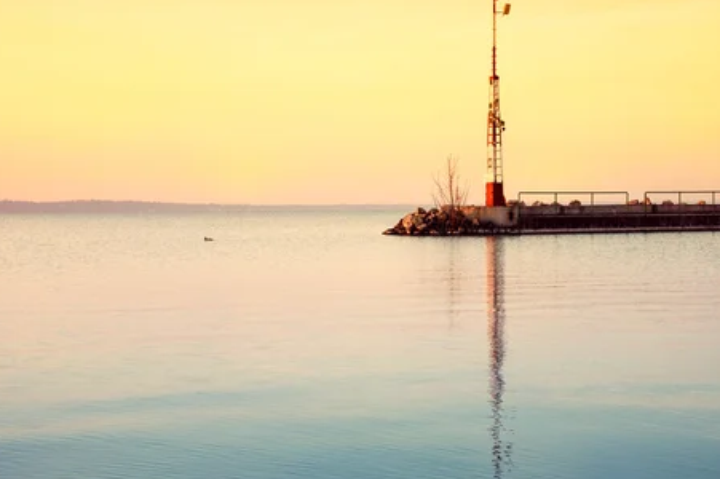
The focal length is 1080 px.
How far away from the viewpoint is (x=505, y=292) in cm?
4038

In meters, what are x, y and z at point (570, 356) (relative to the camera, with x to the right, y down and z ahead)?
(4.50, 2.51, 23.00)

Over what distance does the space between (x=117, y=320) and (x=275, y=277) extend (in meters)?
21.2

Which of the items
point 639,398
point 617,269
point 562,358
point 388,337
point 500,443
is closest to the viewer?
point 500,443

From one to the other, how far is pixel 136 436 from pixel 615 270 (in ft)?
130

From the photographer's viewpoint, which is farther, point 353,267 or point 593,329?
point 353,267

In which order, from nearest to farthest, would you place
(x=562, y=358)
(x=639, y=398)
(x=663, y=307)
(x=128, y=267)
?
(x=639, y=398), (x=562, y=358), (x=663, y=307), (x=128, y=267)

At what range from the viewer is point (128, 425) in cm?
1662

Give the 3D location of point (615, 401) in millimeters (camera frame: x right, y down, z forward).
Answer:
(4207, 2671, 17727)

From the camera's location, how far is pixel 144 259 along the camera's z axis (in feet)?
251

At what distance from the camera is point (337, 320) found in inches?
1260

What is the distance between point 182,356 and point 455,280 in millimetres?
23725

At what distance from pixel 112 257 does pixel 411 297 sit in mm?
45148

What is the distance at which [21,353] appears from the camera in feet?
85.0

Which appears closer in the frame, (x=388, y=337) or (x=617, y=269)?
(x=388, y=337)

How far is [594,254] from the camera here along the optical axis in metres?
67.9

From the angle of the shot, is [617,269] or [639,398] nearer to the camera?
[639,398]

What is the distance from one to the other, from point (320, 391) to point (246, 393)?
131 centimetres

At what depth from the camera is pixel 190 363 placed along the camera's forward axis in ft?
77.4

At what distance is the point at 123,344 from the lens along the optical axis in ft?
89.3

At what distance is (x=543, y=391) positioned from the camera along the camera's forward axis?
743 inches

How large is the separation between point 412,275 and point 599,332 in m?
24.6

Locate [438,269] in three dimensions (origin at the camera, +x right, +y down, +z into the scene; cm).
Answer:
(401, 151, 5548)
